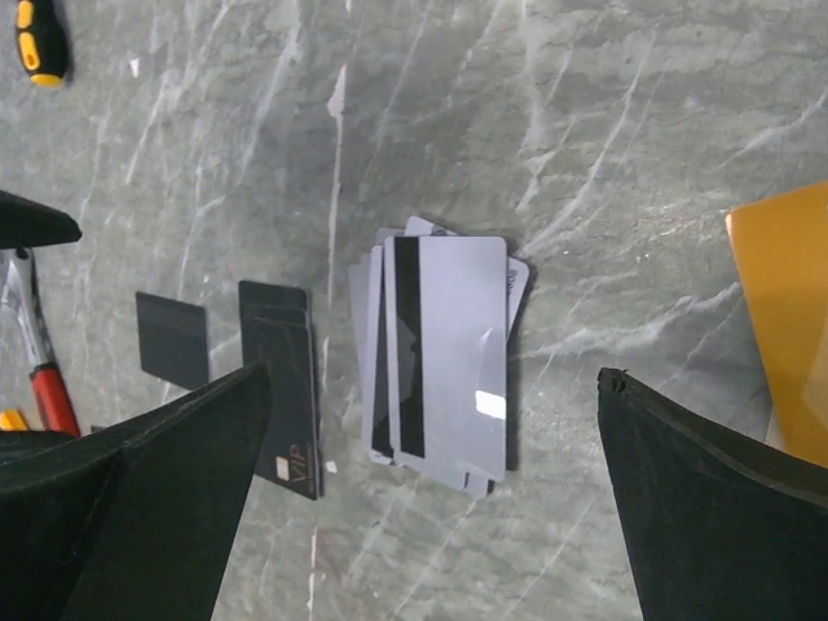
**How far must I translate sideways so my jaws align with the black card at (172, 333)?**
Left by 16.3 cm.

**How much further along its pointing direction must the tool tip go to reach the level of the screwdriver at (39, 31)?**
Approx. 28.6 cm.

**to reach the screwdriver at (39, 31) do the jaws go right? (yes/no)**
No.

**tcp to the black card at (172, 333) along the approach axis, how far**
Approx. 12.4 cm.

